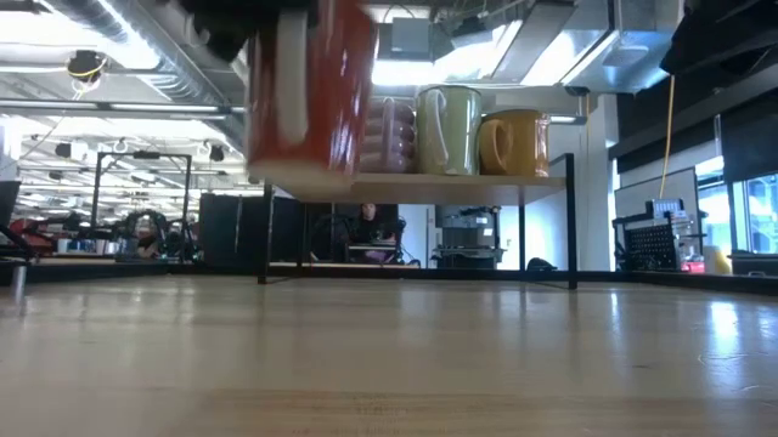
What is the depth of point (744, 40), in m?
0.224
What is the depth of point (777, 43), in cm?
25.4
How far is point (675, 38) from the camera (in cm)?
30.0
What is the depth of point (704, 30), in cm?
23.0
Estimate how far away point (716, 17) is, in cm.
19.1
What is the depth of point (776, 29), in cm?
22.8
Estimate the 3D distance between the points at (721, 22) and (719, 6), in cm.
5.4
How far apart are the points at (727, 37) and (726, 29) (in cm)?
0.6
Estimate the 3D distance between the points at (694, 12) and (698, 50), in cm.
4.0
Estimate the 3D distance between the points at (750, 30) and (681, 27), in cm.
7.3
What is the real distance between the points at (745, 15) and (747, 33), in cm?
1.4
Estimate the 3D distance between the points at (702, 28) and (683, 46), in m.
0.017
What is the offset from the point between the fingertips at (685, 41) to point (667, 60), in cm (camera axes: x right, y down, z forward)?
0.2, 0.3, 1.6
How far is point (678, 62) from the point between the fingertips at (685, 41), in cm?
1.7
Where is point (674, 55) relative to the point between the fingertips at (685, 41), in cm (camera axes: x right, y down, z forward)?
0.6, 0.0, 1.6
